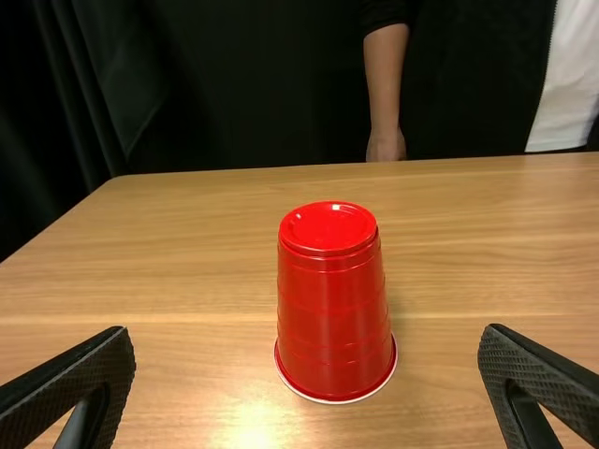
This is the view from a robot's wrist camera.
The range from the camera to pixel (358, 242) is 8 in.
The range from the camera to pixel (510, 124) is 23 in.
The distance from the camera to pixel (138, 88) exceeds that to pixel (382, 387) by 15 in.
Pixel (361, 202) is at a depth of 19 in.
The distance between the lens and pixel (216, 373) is 11 in.
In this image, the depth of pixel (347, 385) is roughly 10 in.
